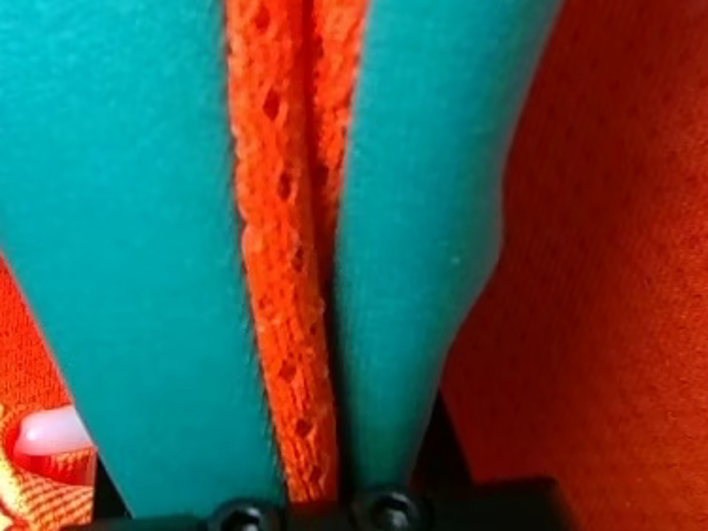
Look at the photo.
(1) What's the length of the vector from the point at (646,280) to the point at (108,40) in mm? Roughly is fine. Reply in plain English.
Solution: The distance from the point at (646,280) to the point at (108,40) is 114 millimeters.
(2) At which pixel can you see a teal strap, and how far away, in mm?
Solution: (48,125), 60 millimeters
